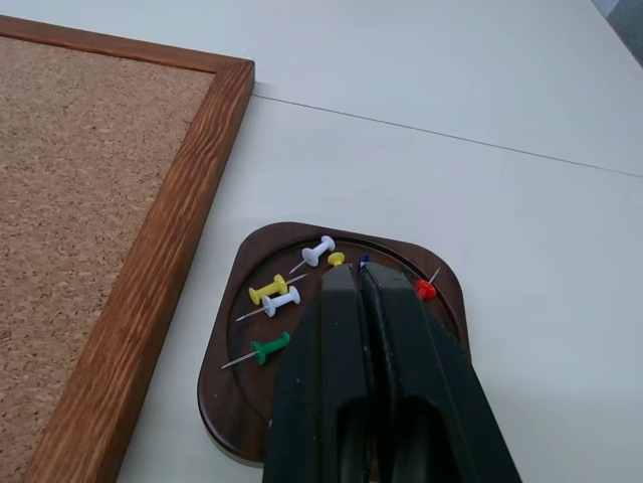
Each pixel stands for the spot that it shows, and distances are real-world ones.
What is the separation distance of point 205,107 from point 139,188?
0.207 feet

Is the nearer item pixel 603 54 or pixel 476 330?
pixel 476 330

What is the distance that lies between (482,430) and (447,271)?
4.47 inches

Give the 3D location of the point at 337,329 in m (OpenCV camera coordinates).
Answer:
(0.003, 0.015, 0.068)

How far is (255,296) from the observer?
142mm

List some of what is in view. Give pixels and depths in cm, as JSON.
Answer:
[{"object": "tray", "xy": [233, 397], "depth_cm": 12.1}]

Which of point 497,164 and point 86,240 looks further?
point 497,164

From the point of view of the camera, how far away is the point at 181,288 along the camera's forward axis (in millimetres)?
147

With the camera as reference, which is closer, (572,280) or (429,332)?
(429,332)

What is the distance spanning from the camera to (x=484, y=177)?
0.223 meters

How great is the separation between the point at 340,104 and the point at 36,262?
7.16 inches

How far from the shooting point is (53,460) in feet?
0.340

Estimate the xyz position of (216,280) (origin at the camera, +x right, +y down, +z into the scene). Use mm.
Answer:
(-40, 16, 154)

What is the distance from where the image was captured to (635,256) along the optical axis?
0.665 feet

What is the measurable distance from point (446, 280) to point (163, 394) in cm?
11.4

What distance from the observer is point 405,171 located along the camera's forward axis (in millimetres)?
216

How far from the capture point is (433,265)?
166mm

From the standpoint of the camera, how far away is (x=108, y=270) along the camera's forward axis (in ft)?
0.465
